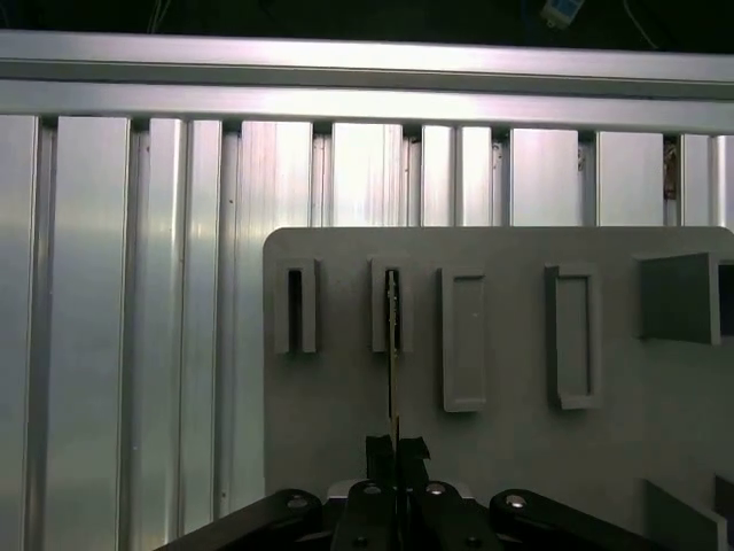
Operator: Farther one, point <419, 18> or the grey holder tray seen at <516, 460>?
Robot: Point <419, 18>.
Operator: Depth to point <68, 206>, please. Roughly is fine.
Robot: Roughly 196 millimetres.
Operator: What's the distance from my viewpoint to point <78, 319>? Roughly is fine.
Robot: Roughly 195 millimetres.
